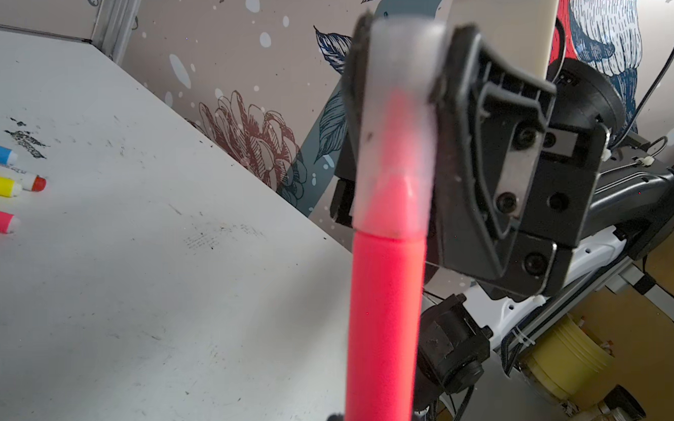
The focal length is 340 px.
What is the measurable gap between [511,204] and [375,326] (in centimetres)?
7.3

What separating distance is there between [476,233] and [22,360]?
0.330m

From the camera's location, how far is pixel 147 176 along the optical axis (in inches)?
19.76

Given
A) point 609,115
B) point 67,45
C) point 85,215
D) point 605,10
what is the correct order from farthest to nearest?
point 67,45
point 605,10
point 85,215
point 609,115

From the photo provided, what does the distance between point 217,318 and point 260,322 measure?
0.050 metres

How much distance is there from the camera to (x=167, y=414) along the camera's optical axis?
286 millimetres

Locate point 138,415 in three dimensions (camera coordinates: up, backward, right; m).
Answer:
(-0.150, -0.275, -0.153)

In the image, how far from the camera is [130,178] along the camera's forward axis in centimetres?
47.9

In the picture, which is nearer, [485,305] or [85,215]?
[485,305]

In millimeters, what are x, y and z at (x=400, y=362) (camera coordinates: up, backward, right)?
(-28, -64, 12)

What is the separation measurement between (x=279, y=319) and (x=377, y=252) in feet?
1.309

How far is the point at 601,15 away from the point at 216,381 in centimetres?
70.2

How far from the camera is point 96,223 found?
0.395 metres

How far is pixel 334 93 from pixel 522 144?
58.4 cm

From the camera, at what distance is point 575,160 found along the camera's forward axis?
12.2 centimetres

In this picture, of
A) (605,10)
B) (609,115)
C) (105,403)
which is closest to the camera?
(609,115)

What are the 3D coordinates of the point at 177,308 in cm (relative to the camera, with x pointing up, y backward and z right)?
(-9.6, -36.8, -16.3)

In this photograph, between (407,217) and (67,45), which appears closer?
(407,217)

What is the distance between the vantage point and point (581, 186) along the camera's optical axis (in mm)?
117

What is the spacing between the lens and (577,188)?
0.117 metres

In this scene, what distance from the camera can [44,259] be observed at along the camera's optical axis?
333 mm

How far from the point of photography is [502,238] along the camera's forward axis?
0.104 m
